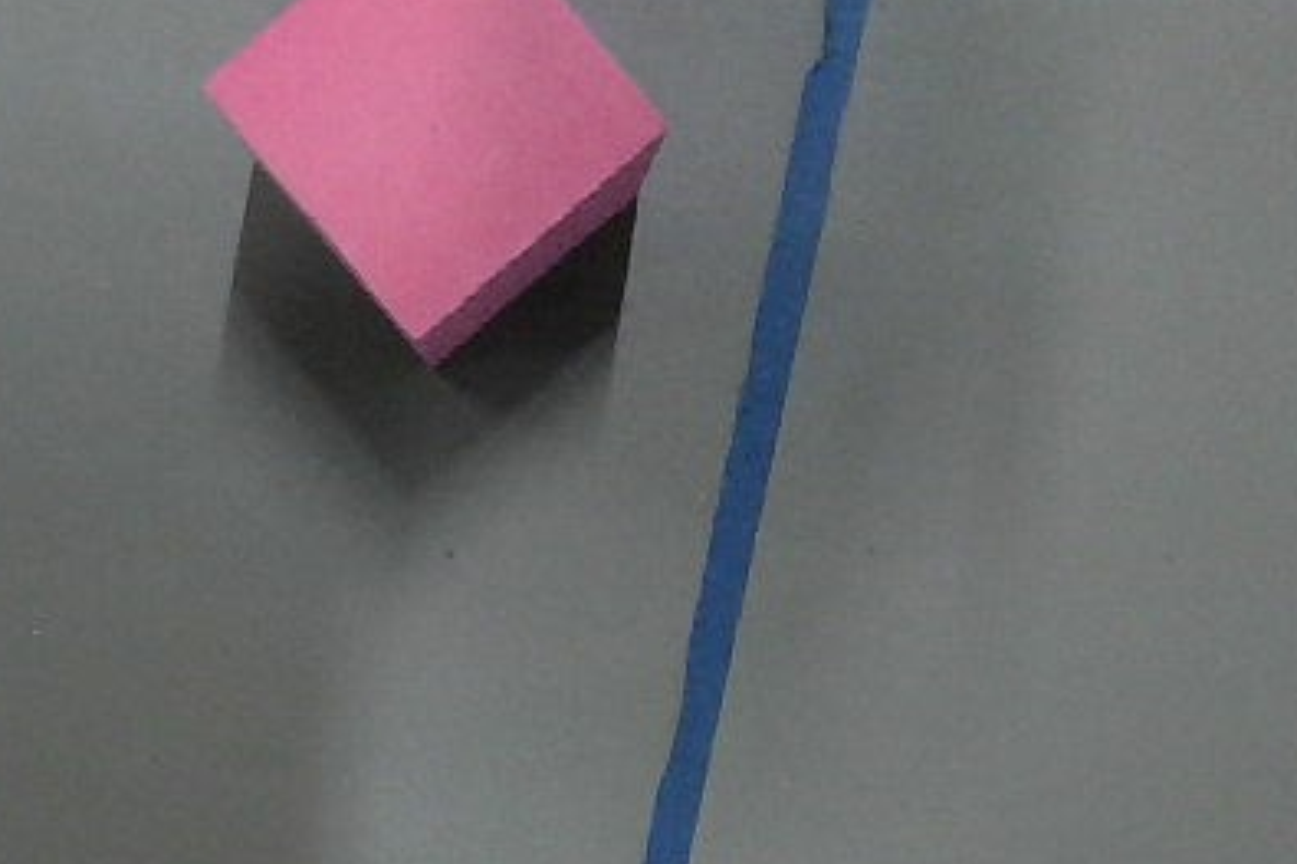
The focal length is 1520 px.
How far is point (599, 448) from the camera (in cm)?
33.7
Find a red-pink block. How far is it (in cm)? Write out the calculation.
Position in the image: (435, 100)
Opposite edges: (313, 224), (573, 7)
Span in the image = sqrt((573 - 313)^2 + (224 - 7)^2) = 339 px
True span: about 6.0 cm
Distance from the camera = focal length * true span / span in the image = 1520 * 6.0 / 339 = 26.9 cm
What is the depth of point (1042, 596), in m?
0.335
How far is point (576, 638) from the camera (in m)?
0.342
